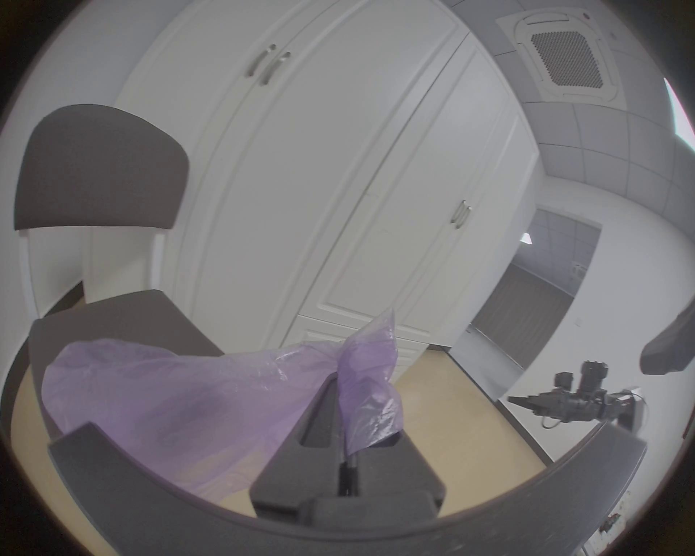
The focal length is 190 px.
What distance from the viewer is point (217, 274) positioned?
0.472 meters

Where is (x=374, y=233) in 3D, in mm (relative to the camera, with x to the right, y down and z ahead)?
(87, -143, 578)

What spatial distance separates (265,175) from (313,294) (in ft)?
1.241

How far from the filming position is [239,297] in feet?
1.724

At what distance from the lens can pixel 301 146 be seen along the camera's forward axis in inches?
15.78

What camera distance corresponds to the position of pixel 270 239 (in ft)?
1.586

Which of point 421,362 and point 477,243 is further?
point 421,362

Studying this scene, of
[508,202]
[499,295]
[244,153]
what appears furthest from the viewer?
[499,295]

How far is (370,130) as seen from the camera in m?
0.428

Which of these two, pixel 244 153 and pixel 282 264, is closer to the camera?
pixel 244 153

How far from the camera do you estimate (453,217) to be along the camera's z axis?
652mm

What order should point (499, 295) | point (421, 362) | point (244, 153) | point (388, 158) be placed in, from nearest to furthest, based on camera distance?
point (244, 153) → point (388, 158) → point (421, 362) → point (499, 295)

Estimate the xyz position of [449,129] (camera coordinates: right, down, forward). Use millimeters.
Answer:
(348, -509, 481)

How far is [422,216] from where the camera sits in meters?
0.606

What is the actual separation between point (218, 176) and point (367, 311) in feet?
2.134

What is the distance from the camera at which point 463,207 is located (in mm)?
641

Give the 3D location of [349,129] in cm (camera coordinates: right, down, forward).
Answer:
(0.6, -39.2, 41.2)

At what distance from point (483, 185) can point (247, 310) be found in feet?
3.349

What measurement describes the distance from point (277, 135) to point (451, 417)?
1.877m

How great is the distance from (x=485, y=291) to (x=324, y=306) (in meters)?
2.314

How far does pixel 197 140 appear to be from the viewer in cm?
30.7

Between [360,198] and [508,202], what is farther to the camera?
[508,202]

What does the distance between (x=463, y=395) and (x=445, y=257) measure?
5.392 feet
